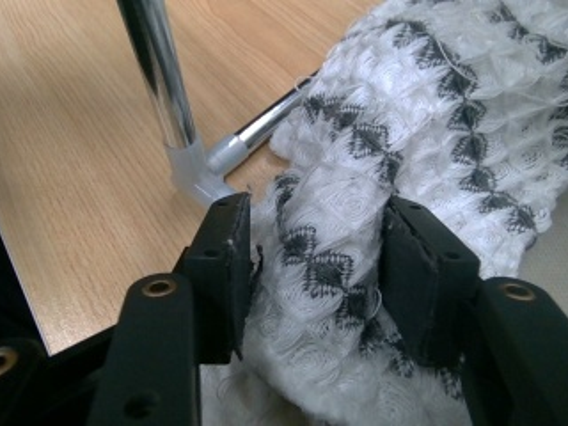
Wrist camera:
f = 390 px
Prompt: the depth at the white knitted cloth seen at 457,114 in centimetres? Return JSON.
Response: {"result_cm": 10.0}

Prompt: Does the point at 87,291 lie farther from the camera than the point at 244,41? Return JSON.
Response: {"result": false}

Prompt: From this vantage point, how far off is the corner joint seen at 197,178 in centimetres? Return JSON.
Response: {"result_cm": 12.9}

